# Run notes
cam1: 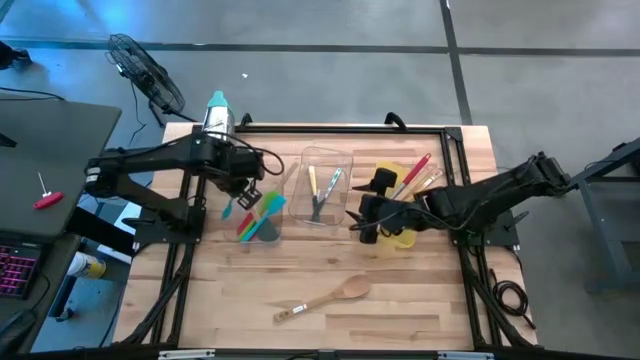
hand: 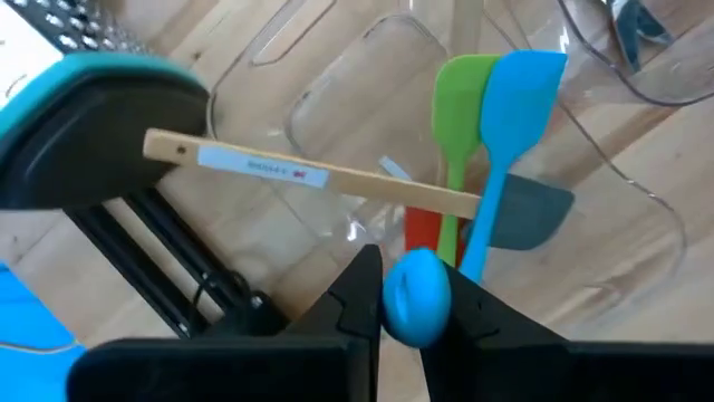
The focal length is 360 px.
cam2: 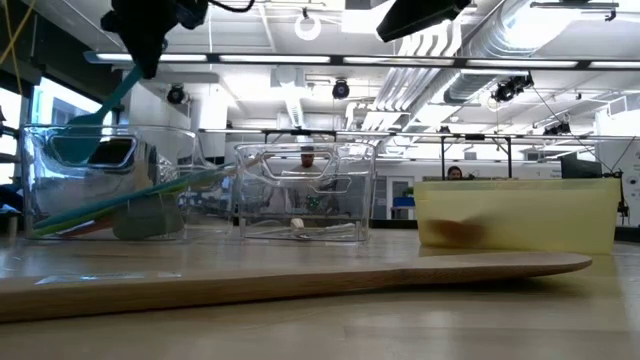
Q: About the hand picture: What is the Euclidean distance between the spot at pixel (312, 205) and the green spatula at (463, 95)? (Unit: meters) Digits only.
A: 0.163
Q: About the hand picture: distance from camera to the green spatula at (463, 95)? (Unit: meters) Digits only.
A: 0.216
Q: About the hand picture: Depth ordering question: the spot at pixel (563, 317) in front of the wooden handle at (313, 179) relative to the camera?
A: No.
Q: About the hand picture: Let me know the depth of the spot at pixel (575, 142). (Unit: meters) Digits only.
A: 0.290
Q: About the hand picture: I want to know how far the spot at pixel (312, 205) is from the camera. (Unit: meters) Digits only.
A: 0.321
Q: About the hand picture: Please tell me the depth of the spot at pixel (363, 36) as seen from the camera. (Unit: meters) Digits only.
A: 0.291
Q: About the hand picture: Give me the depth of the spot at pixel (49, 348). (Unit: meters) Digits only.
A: 0.385
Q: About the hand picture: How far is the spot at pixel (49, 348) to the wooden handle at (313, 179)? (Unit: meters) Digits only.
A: 0.395
